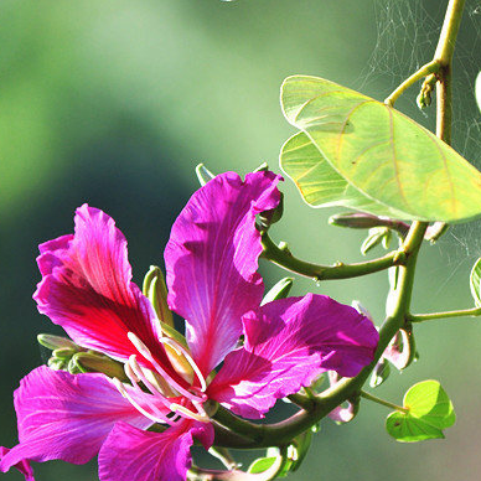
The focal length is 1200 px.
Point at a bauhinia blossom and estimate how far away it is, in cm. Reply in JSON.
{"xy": [164, 357], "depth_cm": 37.6}
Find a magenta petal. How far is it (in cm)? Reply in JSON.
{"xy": [217, 260], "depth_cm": 36.0}
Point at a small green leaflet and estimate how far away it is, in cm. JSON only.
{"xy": [376, 158], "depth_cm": 32.1}
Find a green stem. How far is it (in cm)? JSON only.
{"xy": [413, 238], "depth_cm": 36.4}
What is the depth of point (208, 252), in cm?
36.0
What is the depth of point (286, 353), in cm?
34.2
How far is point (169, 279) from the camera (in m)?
0.365
